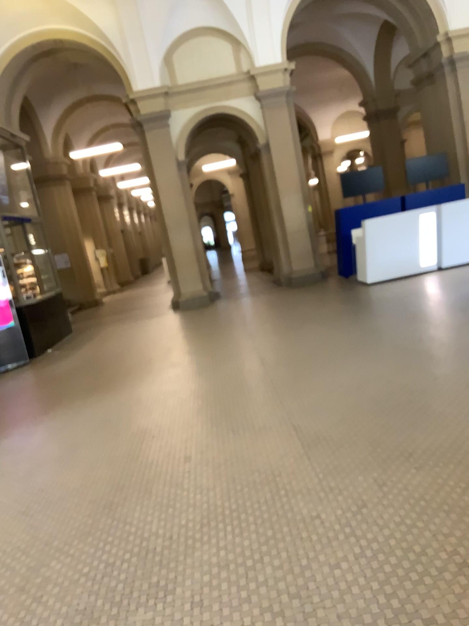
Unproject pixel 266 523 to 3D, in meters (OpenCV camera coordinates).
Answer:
(0.15, 1.05, 2.61)

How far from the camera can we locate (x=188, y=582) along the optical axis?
2285mm

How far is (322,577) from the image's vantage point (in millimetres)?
2139

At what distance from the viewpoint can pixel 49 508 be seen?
10.7ft

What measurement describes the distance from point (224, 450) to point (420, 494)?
1.40 meters

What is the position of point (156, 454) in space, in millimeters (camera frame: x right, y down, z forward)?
(-561, 1019, 3738)

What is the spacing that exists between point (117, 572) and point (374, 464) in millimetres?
1470

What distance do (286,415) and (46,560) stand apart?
6.32 ft

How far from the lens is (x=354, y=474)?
291cm

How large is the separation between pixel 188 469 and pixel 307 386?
59.5 inches

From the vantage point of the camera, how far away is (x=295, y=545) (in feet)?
7.82

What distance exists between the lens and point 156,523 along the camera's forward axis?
2.82m

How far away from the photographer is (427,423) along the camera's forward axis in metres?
3.37

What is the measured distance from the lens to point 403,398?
386cm

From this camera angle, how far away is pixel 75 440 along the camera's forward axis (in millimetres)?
4402

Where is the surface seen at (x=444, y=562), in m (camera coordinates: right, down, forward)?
(0.83, 1.00, 2.09)
